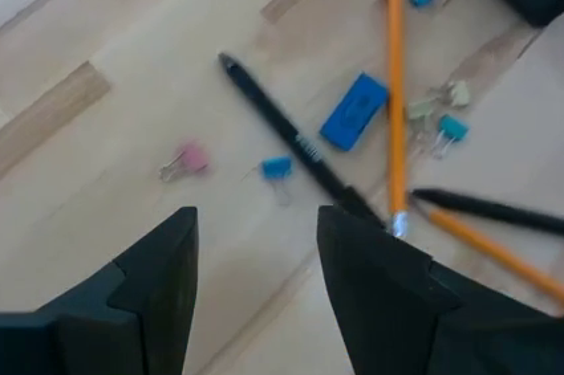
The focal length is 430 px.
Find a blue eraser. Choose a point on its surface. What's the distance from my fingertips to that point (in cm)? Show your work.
Where the fingertips would meet: at (259, 224), depth: about 11.0 cm
Blue eraser: at (365, 98), depth: about 24.8 cm
Ahead = object depth - fingertip depth = 24.8 - 11.0 = 13.8 cm
Right of the fingertips: about 7.4 cm
Down from the fingertips: about -4.9 cm
Straight-line distance = sqrt(ahead^2 + right^2 + down^2) = sqrt(13.8^2 + 7.4^2 + (-4.9)^2) = 16.4 cm
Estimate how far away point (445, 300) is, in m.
0.061
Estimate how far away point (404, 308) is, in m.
0.065
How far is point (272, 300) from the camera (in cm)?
22.3
